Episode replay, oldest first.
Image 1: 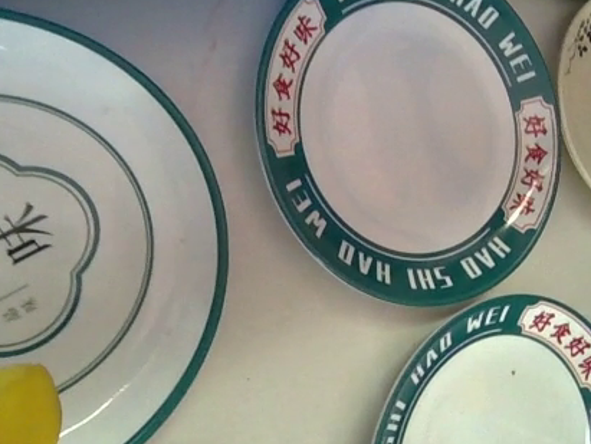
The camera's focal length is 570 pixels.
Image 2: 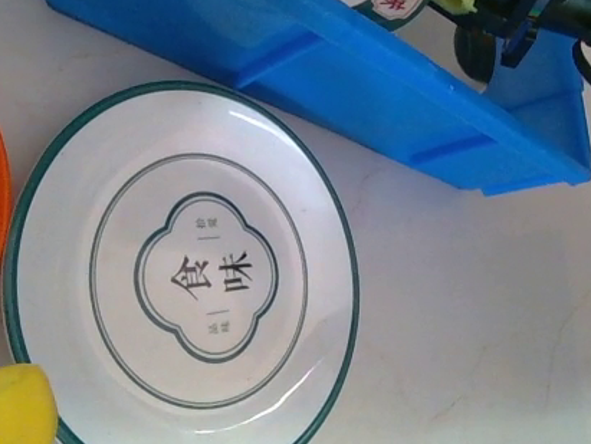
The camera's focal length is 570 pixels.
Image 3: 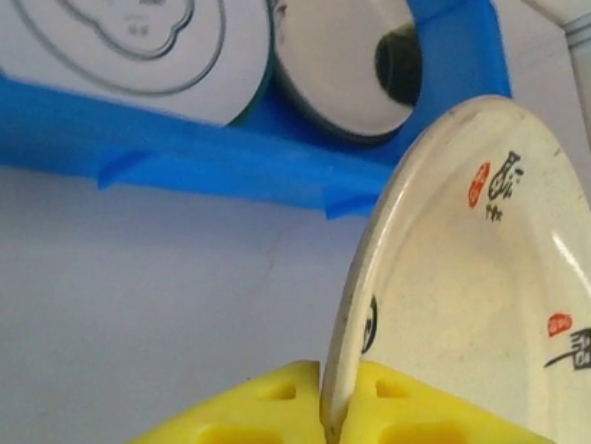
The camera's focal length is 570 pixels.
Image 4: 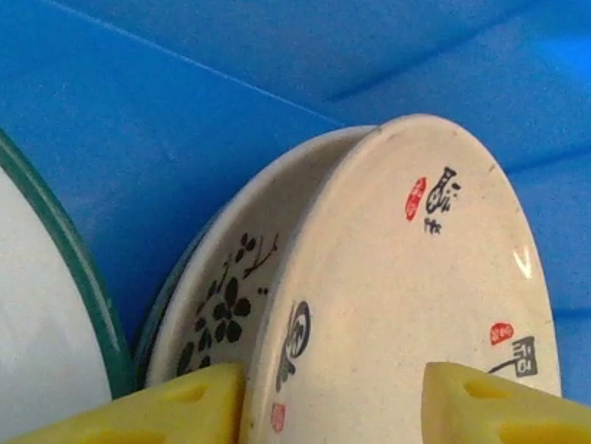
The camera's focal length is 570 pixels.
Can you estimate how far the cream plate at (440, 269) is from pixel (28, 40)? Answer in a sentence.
A straight line from pixel (28, 40) to the cream plate at (440, 269) would be 11.8 cm long.
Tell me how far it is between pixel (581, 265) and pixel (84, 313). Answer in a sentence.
From pixel (581, 265) to pixel (84, 313) it is 17.2 cm.
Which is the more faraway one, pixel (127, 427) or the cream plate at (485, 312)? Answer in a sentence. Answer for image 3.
In terms of distance to the camera, between pixel (127, 427) and the cream plate at (485, 312) the larger belongs to pixel (127, 427).
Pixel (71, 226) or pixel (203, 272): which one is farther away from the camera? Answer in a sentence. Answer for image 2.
From the camera's viewpoint, the farther of pixel (71, 226) and pixel (203, 272) is pixel (203, 272).
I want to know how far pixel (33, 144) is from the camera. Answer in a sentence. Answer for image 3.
Measured from the camera, pixel (33, 144) is 22.2 cm away.
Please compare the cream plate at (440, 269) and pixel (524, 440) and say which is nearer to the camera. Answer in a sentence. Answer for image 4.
Of the cream plate at (440, 269) and pixel (524, 440), the lower depth value goes to pixel (524, 440).
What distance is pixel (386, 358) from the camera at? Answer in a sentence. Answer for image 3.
The camera is separated from pixel (386, 358) by 12.4 cm.
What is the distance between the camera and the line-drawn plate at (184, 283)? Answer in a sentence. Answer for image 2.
Seen from the camera, the line-drawn plate at (184, 283) lies at a depth of 25.9 cm.
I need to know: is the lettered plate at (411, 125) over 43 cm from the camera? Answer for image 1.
no
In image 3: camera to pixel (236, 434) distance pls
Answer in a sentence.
Pixel (236, 434) lies at roughly 7.4 cm from the camera.
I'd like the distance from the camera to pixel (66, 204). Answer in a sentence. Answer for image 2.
The depth of pixel (66, 204) is 22.3 cm.
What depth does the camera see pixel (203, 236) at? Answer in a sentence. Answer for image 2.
The image puts pixel (203, 236) at a depth of 26.9 cm.
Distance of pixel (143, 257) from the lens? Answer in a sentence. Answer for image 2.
The estimated depth of pixel (143, 257) from the camera is 24.7 cm.
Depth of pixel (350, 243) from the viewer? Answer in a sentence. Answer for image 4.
The scene depth at pixel (350, 243) is 12.3 cm.
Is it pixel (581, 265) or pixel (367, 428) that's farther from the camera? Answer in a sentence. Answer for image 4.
From the camera's viewpoint, the farther of pixel (581, 265) and pixel (367, 428) is pixel (581, 265).
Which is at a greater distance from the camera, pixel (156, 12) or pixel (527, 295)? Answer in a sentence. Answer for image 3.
Ranking pixel (156, 12) and pixel (527, 295) by depth, the farther comes out as pixel (156, 12).
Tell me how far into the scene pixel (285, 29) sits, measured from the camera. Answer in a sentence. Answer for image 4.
From the lens, pixel (285, 29) is about 14.2 cm away.
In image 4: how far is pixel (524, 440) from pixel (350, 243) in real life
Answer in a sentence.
In the real scene, pixel (350, 243) and pixel (524, 440) are separated by 5.9 cm, point to point.
